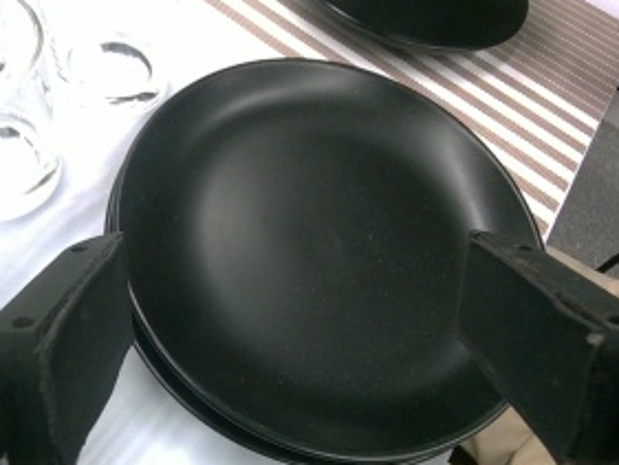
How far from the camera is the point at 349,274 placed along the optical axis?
242 millimetres

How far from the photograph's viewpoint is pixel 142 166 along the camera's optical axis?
21.6cm

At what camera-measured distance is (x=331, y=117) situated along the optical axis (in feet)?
0.923

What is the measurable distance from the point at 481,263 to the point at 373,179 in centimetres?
18.1

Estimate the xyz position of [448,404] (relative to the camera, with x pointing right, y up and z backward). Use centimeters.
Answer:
(5.8, -7.3, -21.0)

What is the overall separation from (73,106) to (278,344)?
0.586ft

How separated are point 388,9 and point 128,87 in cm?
22.1

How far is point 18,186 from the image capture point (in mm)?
207

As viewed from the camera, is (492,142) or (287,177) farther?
(492,142)

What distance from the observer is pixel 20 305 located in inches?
2.61

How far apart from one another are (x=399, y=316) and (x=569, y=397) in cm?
16.3

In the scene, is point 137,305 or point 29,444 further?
point 137,305

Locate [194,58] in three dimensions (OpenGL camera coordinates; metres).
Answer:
(-0.075, 0.114, -0.305)

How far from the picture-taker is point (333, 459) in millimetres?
180

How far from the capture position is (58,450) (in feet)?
0.213

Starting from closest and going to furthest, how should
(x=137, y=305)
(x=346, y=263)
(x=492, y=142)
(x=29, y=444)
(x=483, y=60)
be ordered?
(x=29, y=444), (x=137, y=305), (x=346, y=263), (x=492, y=142), (x=483, y=60)

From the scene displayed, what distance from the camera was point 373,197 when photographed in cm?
26.8

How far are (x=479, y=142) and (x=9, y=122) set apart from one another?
0.784ft

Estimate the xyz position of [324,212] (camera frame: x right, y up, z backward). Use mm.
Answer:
(7, 10, -254)

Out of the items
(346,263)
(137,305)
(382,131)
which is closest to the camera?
(137,305)

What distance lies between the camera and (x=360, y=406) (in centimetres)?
20.6

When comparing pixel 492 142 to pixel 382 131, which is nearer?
pixel 382 131

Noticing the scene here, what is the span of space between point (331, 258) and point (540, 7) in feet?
1.177
